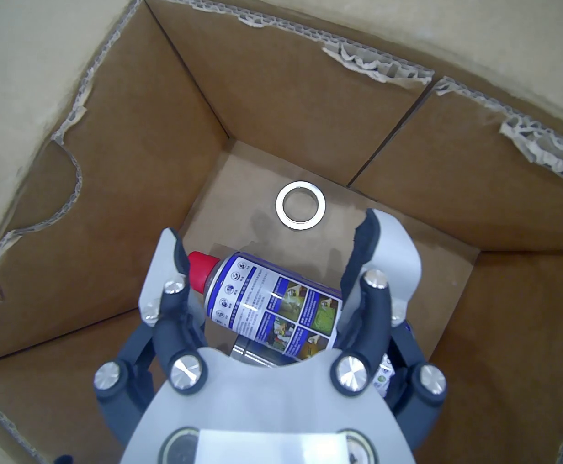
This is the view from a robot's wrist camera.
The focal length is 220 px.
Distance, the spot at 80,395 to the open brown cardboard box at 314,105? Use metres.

0.226 m

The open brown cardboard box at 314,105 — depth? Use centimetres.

12.3 cm

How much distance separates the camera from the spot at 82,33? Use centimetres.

8.6 cm

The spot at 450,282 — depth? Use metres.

0.215 m

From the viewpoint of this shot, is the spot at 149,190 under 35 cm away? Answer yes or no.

yes

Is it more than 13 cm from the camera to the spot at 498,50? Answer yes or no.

no

